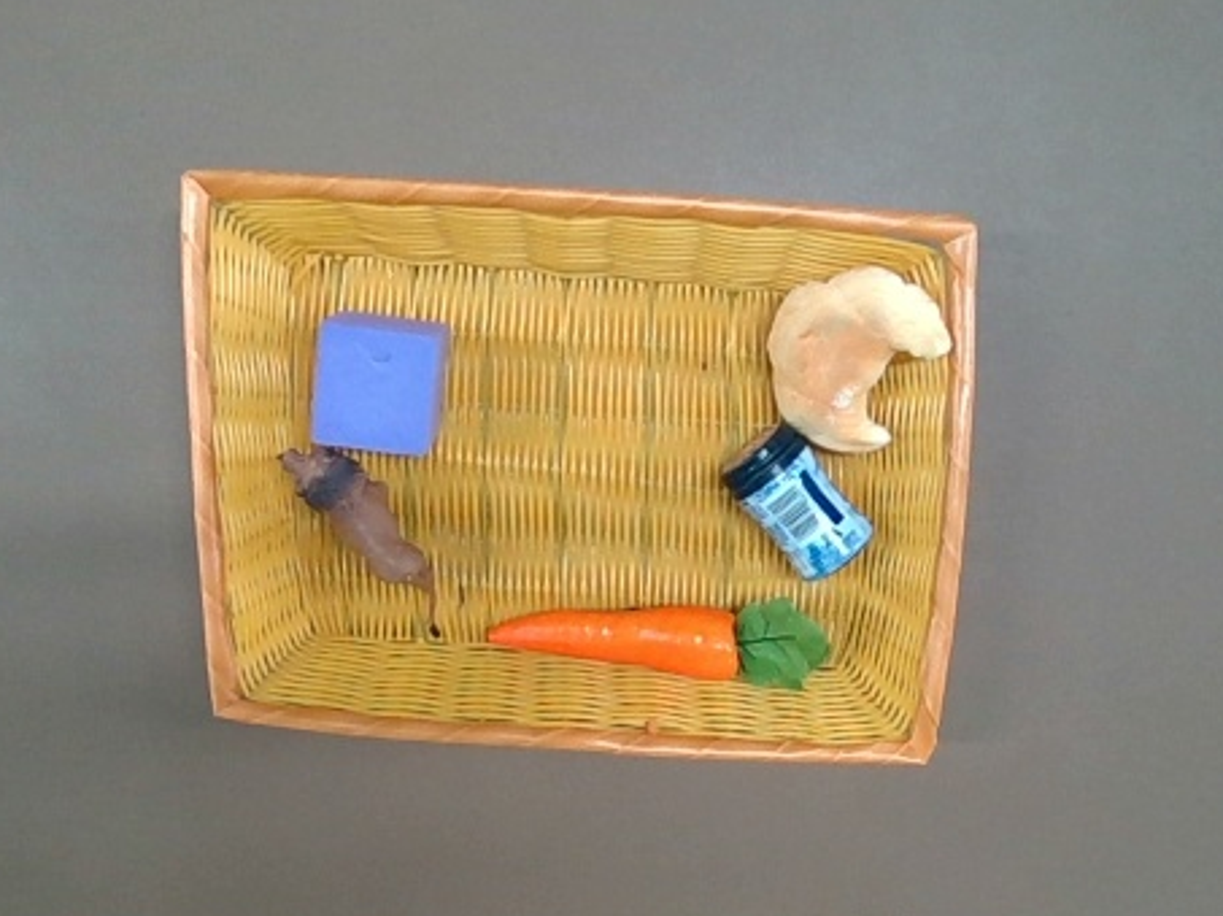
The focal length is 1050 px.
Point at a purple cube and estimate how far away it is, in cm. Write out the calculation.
Pixel: (382, 366)
Edges: (372, 448), (386, 317)
Span in the image = sqrt((386 - 372)**2 + (448 - 317)**2) = 132 px
Actual span ~ 6.6 cm
Distance from the camera = focal length * actual span / span in the image = 1050 * 6.6 / 132 = 52.5 cm
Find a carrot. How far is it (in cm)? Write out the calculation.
Pixel: (711, 644)
Edges: (518, 618), (827, 646)
Span in the image = sqrt((827 - 518)**2 + (646 - 618)**2) = 310 px
Actual span ~ 17.5 cm
Distance from the camera = focal length * actual span / span in the image = 1050 * 17.5 / 310 = 59.3 cm
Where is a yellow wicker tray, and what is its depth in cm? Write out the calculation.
Pixel: (608, 314)
Edges: (193, 448), (963, 492)
Span in the image = sqrt((963 - 193)**2 + (492 - 448)**2) = 771 px
Actual span ~ 39.2 cm
Distance from the camera = focal length * actual span / span in the image = 1050 * 39.2 / 771 = 53.4 cm
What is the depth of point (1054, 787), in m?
0.624
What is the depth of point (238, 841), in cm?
63.6
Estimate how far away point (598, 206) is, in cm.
50.3
